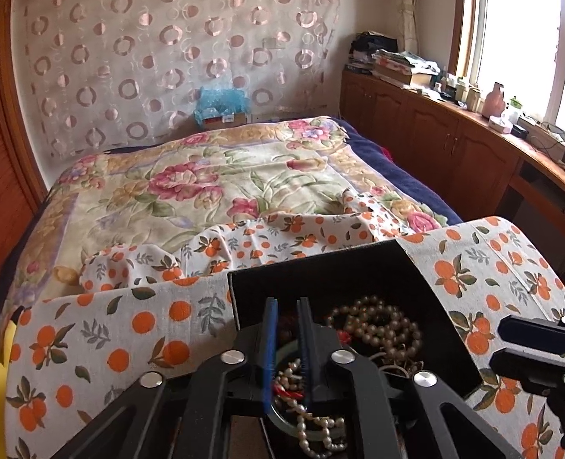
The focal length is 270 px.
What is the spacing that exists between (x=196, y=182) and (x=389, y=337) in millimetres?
847

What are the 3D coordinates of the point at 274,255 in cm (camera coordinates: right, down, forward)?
(-2.0, 5.9, 61.5)

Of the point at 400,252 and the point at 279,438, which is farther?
the point at 400,252

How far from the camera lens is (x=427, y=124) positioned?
4.174 feet

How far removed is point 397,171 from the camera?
3.200 feet

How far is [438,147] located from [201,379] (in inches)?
61.53

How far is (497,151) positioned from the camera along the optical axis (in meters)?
0.898

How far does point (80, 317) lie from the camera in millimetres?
184

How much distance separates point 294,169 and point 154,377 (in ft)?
3.023

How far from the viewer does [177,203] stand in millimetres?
785

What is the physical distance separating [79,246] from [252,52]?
1.633 meters

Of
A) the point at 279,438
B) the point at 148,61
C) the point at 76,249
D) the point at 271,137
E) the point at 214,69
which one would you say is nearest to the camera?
the point at 279,438

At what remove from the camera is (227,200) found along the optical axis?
31.38 inches

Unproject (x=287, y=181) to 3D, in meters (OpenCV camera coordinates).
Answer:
(0.016, -0.160, 0.882)

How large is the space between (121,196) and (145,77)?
1087 millimetres

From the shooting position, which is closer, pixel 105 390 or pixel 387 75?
pixel 105 390

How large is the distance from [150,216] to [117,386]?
67.2 centimetres

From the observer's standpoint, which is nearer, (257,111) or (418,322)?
(418,322)

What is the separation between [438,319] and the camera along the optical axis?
0.146 m

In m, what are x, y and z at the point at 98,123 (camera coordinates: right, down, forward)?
(-1.275, -0.747, 1.411)

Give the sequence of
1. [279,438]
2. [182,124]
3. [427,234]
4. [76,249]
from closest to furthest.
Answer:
1. [279,438]
2. [427,234]
3. [76,249]
4. [182,124]

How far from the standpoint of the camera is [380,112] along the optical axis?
5.294 ft

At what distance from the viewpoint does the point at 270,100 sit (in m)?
1.801
